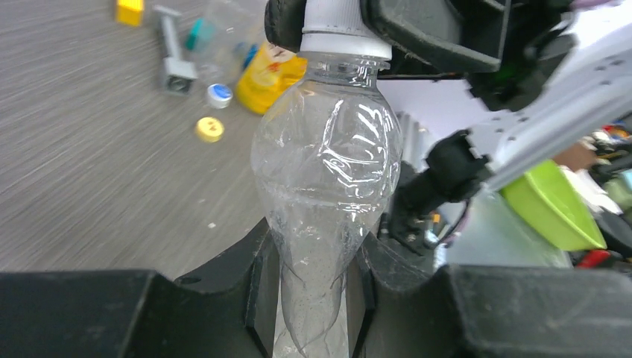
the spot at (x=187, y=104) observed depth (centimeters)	40.0
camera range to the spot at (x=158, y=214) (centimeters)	30.0
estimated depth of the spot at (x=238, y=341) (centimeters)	6.4
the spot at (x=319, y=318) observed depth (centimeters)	10.7
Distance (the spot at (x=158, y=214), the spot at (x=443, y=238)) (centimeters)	44.4
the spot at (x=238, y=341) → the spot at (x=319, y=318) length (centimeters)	4.9
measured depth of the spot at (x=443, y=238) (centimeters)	54.4
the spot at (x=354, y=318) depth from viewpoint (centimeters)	9.3
